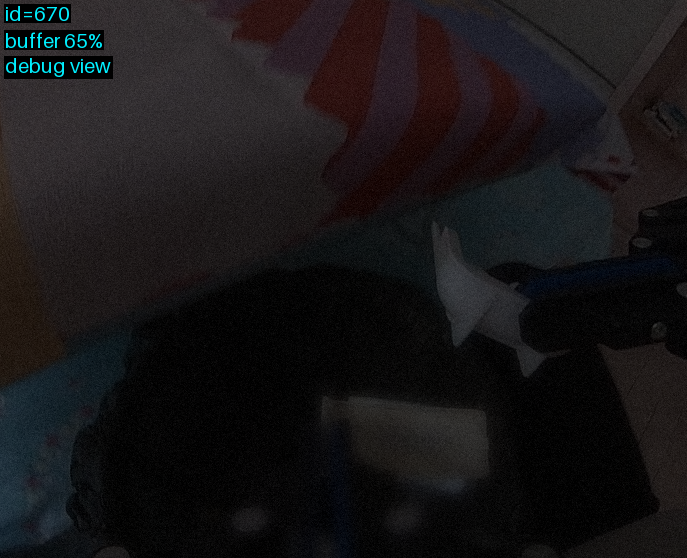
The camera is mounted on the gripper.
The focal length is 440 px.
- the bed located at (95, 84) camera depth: 12 centimetres.
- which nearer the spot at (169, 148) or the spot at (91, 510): The spot at (169, 148).
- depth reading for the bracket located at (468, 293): 12 centimetres.
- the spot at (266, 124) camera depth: 13 centimetres.
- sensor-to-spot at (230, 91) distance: 13 centimetres.
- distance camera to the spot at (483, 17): 34 centimetres.
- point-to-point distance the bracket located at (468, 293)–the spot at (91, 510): 17 centimetres.
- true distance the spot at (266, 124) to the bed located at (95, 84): 6 centimetres.
